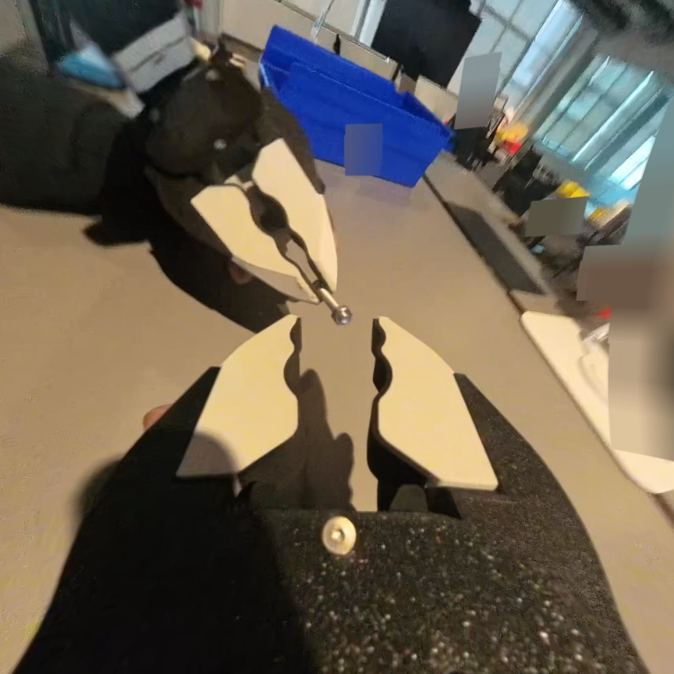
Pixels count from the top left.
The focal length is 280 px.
In terms of depth, which comes first from the camera: the point at (549, 20) or the point at (114, 475)? -> the point at (114, 475)
Is the separation between the point at (306, 332) and the camera under 40 centimeters? -> yes
what depth is the point at (334, 315) at
Roughly is fine. -> approx. 15 centimeters
Which object lies further away from the lens, the point at (656, 2) or the point at (352, 474)? -> the point at (656, 2)
Depth reading at the point at (231, 211)? Roughly is fine. -> approx. 16 centimeters
